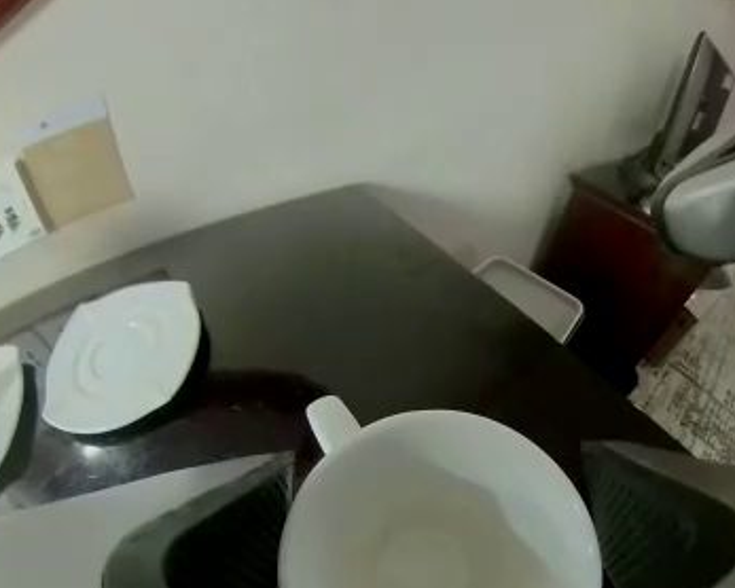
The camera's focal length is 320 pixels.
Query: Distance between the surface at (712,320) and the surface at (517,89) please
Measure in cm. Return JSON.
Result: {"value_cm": 186}
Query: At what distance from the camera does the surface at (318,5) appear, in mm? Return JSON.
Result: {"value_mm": 297}
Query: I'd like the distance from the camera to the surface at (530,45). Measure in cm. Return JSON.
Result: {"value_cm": 45}
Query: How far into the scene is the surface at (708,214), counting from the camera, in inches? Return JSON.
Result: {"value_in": 2}
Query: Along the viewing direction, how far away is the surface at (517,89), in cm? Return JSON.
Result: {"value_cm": 50}
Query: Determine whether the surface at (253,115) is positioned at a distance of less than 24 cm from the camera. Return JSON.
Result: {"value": false}
